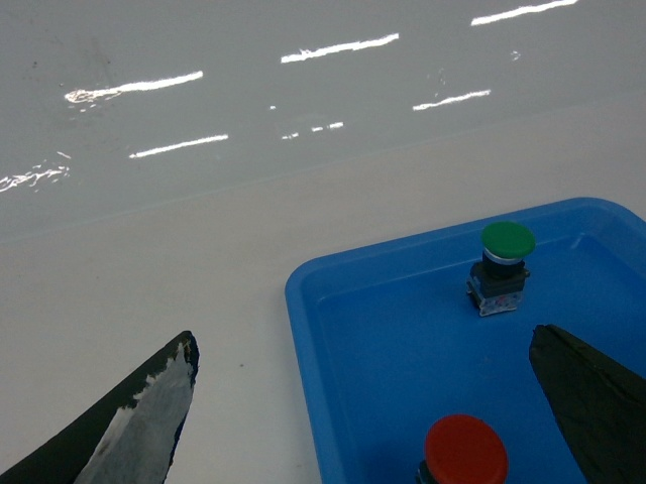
Q: Going from the green button at <506, 239> to the round red-capped push button at <465, 453>, what are the camera-frame left/right, up/down and forward/back distances?
A) 6.3 centimetres to the right, 10.4 centimetres up and 10.3 centimetres back B) 6.3 centimetres to the left, 10.4 centimetres down and 10.3 centimetres back C) 6.3 centimetres to the left, 10.4 centimetres up and 10.3 centimetres back D) 6.3 centimetres to the right, 10.4 centimetres down and 10.3 centimetres back
A: B
Q: Is the green button at <506, 239> thinner than 2 centimetres across?
A) Yes B) No
A: B
